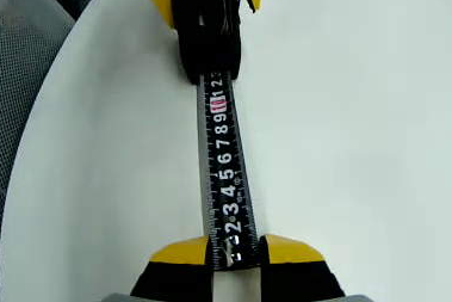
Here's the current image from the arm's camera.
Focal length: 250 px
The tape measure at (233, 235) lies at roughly 118 millimeters from the camera.
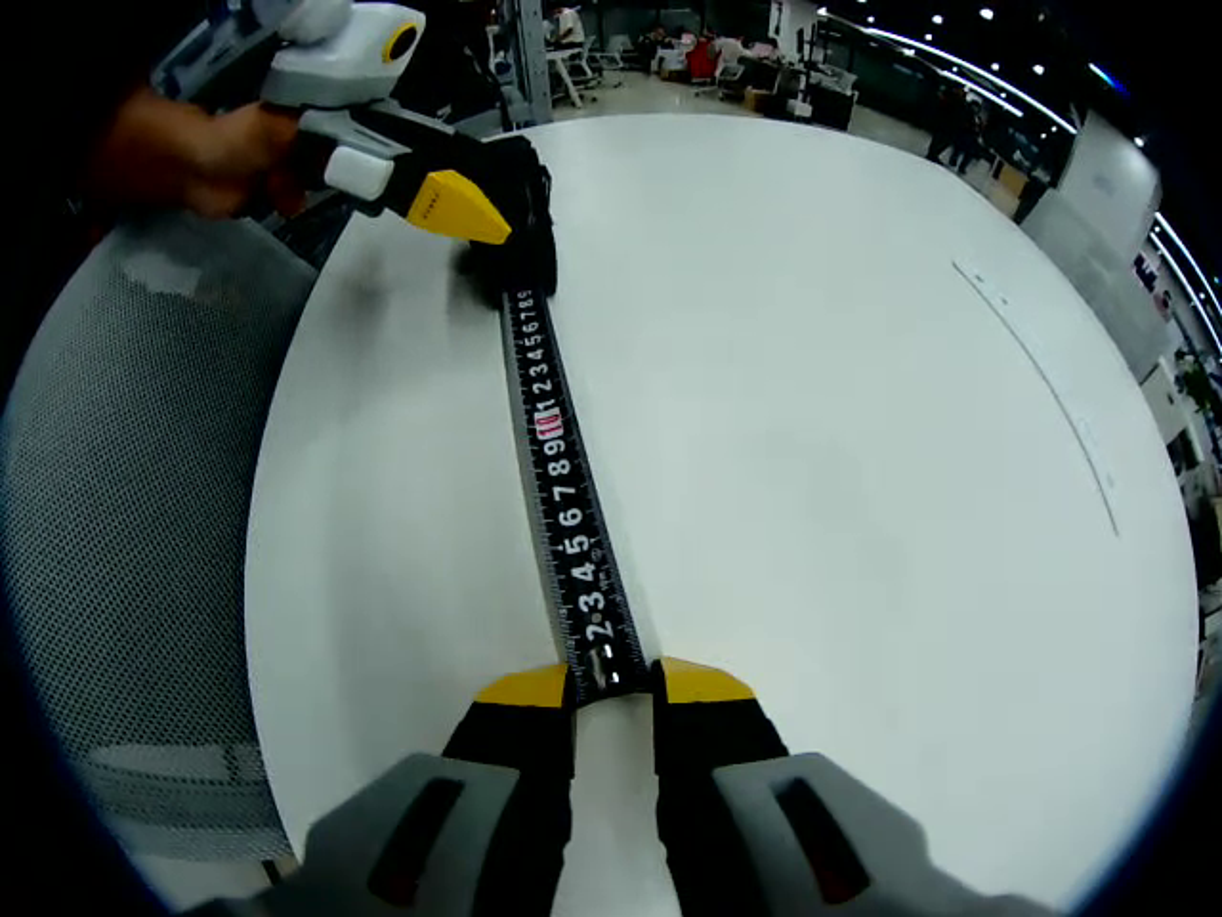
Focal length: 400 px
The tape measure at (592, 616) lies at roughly 120 millimeters from the camera.
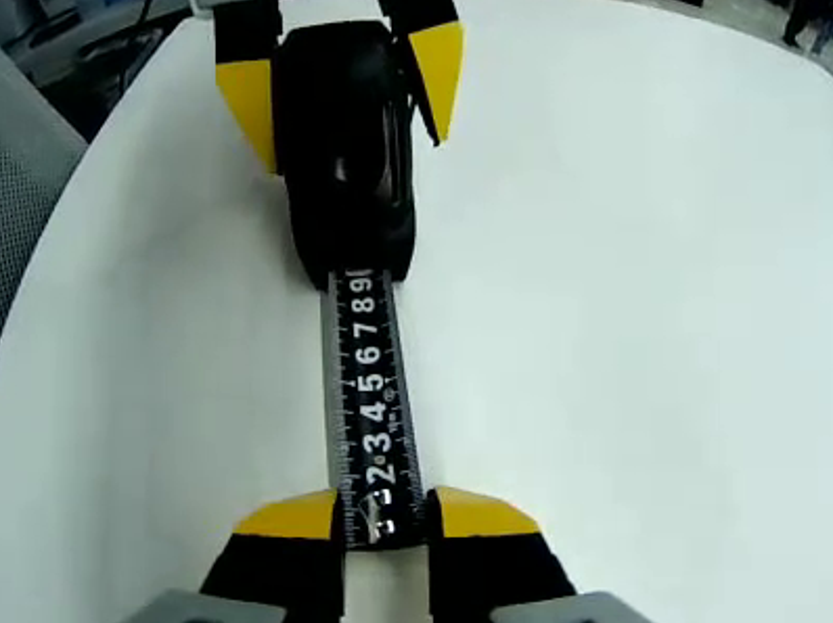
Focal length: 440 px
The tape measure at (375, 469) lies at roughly 121 millimeters from the camera.
